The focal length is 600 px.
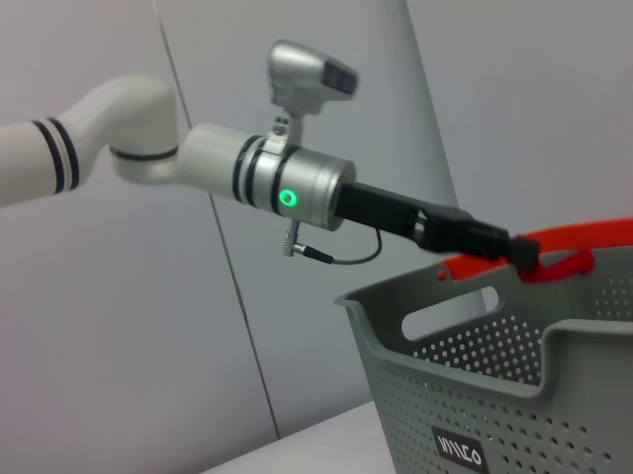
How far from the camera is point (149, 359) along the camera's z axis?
0.779 meters

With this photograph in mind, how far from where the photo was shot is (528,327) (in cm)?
60.8

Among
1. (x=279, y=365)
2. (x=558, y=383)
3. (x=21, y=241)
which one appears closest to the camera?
(x=558, y=383)

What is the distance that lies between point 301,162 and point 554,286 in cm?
29.4

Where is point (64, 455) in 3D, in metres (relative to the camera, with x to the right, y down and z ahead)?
(-0.317, 0.266, 0.740)

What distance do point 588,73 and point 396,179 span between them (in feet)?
1.085

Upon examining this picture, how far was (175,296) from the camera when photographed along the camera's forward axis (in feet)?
2.602

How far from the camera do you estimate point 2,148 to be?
17.14 inches

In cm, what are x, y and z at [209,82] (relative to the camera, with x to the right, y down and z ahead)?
(-15.5, -21.1, 81.1)

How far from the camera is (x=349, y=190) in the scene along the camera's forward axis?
47.5 centimetres

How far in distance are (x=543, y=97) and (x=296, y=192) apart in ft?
1.211

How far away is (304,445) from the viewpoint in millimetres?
752

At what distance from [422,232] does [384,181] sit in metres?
0.432

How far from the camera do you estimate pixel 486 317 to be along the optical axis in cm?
60.0

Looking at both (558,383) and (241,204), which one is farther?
(241,204)

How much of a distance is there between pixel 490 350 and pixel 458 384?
0.876 feet

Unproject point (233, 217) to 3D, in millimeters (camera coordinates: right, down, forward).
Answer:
(-124, -29, 821)

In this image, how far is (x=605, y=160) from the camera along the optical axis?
636 millimetres

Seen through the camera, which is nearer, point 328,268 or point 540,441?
point 540,441

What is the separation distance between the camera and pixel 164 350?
0.786 m

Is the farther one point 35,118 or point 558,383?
point 35,118

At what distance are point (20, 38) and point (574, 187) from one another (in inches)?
26.81

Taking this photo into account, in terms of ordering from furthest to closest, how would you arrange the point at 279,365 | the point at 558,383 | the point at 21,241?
the point at 279,365 > the point at 21,241 > the point at 558,383
